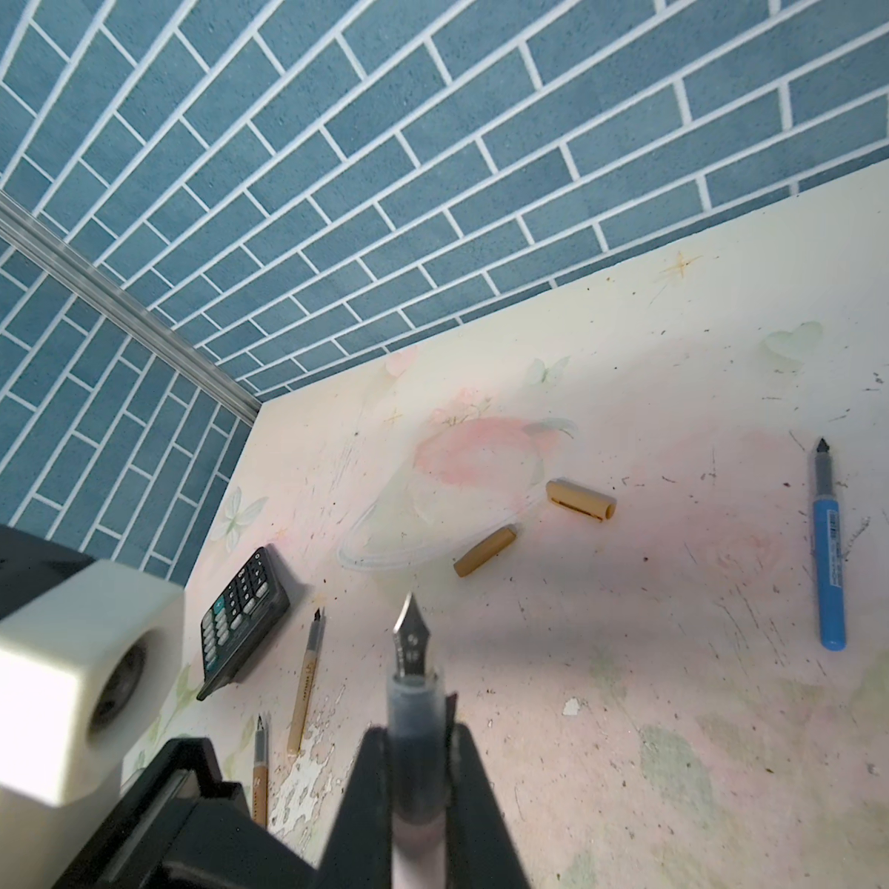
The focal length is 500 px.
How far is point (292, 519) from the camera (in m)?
0.630
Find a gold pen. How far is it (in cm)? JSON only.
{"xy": [308, 676], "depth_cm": 47.8}
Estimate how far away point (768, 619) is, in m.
0.290
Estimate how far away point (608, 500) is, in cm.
38.7
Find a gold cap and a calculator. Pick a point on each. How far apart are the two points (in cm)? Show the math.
Gold cap: pixel (580, 499), depth ≈ 39.1 cm
Calculator: pixel (242, 630), depth ≈ 53.5 cm
Gap in the image plane ≈ 34.3 cm
Depth gap = 53.5 − 39.1 = 14.4 cm
Total distance = √(gap in the image plane² + depth gap²) = √(34.3² + 14.4²) = 37.2 cm
